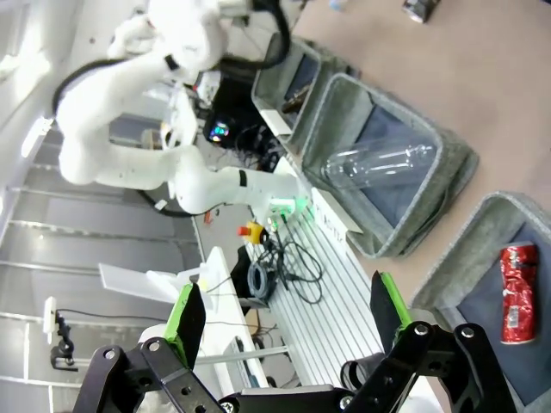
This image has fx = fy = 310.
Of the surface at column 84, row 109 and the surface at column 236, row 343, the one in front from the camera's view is the surface at column 84, row 109.
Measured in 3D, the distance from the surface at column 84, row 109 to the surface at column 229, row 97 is 63.7 inches.
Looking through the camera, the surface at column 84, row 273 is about 126.3 inches away.
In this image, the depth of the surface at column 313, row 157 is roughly 25.3 inches.
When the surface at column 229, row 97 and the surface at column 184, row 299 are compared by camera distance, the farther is the surface at column 229, row 97.
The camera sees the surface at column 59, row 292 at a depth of 111.6 inches.
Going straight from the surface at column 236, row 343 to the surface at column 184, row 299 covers 40.2 inches.
